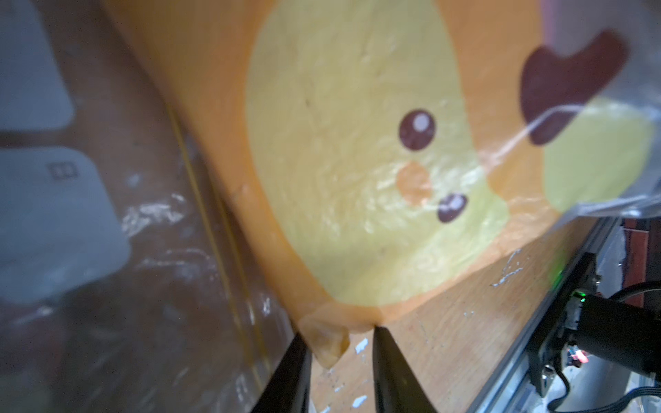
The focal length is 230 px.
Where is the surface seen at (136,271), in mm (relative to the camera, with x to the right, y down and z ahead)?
(-59, 17, 68)

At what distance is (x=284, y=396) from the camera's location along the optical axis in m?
0.061

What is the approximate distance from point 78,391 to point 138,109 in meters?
0.075

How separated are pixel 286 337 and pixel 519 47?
0.365ft

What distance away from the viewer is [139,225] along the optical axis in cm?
6.6

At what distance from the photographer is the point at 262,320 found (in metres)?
0.091

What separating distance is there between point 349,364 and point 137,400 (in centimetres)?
8.6

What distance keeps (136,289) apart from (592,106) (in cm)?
12.3

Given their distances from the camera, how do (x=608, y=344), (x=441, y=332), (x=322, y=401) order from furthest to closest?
(x=608, y=344) > (x=441, y=332) > (x=322, y=401)

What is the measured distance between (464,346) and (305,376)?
0.157 metres

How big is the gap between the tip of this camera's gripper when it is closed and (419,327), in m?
0.077

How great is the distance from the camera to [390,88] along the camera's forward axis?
0.047 m

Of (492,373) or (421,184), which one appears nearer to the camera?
(421,184)

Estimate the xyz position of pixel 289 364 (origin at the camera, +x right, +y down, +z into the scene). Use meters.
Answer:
(-0.016, 0.046, 0.073)

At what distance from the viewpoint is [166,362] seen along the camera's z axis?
75 mm

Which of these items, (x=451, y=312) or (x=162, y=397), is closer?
(x=162, y=397)

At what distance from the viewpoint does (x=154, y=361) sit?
0.239ft

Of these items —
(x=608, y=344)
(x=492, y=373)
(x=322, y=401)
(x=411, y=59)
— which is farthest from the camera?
(x=608, y=344)

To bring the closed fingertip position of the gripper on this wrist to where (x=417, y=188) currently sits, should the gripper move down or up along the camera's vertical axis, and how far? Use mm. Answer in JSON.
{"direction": "up", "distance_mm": 55}

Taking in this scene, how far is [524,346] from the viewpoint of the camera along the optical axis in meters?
0.245

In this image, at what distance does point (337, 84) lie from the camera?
0.046m

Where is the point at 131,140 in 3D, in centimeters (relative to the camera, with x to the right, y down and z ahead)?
(-5.6, -1.7, 6.3)

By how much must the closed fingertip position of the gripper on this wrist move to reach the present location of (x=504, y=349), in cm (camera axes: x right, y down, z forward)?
(15.9, 7.6, 12.8)

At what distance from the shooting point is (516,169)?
0.182 feet

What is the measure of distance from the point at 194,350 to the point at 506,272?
0.785 feet

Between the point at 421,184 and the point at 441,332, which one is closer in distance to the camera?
the point at 421,184

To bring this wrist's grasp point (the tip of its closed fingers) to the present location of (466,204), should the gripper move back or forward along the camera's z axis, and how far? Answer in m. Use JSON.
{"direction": "back", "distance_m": 0.037}
